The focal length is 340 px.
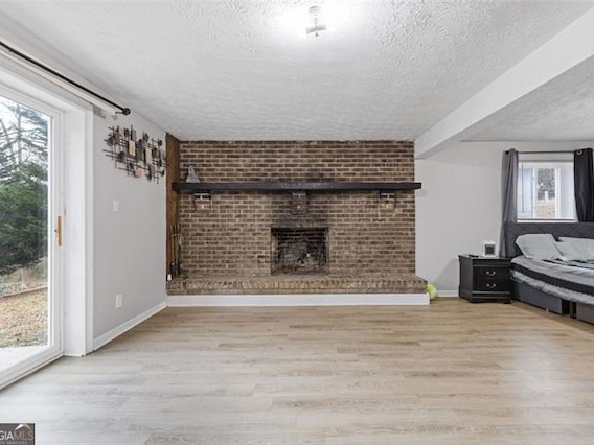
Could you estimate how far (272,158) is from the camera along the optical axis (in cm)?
493

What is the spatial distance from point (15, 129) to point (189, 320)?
2400 millimetres

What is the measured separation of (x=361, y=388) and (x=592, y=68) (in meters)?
2.53

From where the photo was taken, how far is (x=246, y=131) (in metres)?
4.37

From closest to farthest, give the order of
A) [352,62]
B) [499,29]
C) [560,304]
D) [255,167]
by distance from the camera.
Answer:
[499,29] < [352,62] < [560,304] < [255,167]

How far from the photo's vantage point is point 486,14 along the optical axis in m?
1.90

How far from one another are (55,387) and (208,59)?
2489mm

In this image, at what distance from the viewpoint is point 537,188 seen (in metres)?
5.13

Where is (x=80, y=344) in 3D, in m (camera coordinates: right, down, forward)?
(-1.80, 1.01, 2.82)

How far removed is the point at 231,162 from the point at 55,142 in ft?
7.80

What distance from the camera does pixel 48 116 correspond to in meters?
2.73

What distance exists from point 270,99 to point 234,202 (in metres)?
2.01

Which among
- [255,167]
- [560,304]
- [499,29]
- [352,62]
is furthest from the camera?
[255,167]

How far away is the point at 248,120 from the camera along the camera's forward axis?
12.9 ft

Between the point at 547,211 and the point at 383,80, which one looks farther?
the point at 547,211

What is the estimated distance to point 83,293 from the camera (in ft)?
9.34

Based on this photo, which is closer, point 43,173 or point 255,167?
point 43,173

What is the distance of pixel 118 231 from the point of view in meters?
3.34

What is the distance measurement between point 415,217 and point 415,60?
2.94 meters

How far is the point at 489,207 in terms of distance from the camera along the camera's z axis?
5032mm

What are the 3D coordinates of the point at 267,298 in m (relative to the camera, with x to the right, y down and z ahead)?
(-0.40, 1.02, 4.50)

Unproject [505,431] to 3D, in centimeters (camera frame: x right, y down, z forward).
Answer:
(109, 110, 173)
